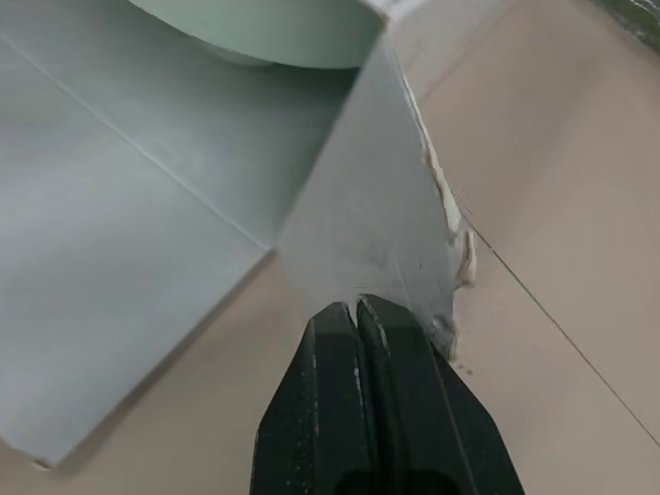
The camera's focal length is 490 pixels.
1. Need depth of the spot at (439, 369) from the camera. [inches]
Estimated at 2.8 in.
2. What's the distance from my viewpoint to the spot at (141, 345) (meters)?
Depth: 0.142 m.
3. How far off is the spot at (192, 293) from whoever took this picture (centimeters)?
Depth: 15.5 cm.
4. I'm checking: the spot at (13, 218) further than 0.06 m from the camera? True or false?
True.
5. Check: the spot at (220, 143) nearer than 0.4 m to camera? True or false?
True.
